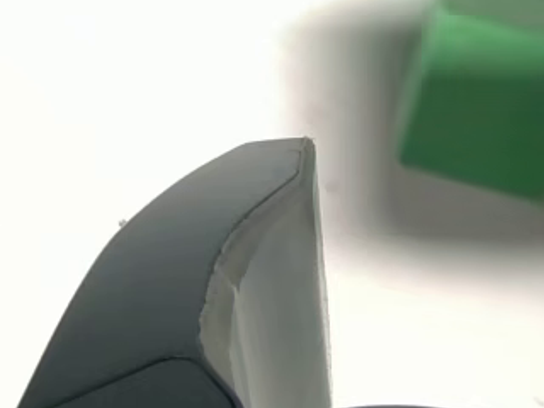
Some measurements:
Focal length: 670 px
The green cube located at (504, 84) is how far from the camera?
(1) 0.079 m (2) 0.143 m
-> 2
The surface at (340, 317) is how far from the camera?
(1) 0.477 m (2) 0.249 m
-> 2
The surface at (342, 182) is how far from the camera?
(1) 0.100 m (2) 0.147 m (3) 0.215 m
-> 3
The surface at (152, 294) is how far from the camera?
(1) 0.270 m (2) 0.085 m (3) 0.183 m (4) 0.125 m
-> 2
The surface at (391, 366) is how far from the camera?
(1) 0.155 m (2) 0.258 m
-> 2
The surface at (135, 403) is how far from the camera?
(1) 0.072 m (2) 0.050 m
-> 1
